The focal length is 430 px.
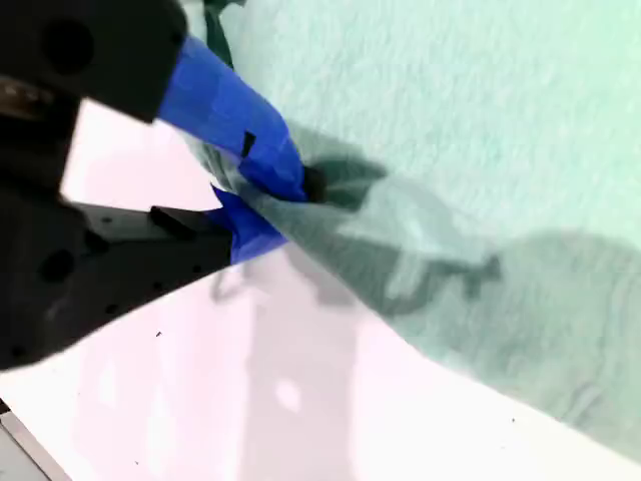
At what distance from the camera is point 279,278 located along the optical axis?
147 millimetres

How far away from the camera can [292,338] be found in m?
0.148

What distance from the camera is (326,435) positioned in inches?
5.71

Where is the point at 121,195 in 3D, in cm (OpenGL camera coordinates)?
(-9.7, 1.7, -19.1)

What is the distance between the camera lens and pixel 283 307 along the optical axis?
0.486 feet

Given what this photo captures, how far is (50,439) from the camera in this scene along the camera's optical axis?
0.286m

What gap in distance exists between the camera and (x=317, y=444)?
14.8 cm

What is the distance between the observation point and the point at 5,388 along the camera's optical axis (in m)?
0.323

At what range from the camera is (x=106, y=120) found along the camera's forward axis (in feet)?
0.626

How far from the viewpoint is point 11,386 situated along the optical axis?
315mm
